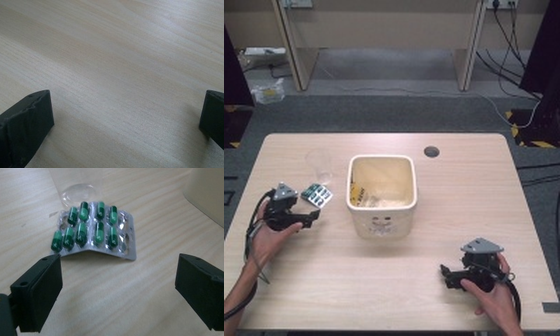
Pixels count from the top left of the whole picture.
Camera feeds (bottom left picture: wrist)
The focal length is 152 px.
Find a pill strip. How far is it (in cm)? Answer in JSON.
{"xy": [94, 231], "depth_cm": 13.0}
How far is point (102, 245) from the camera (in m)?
0.127
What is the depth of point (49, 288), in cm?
7.6
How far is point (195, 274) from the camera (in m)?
0.076
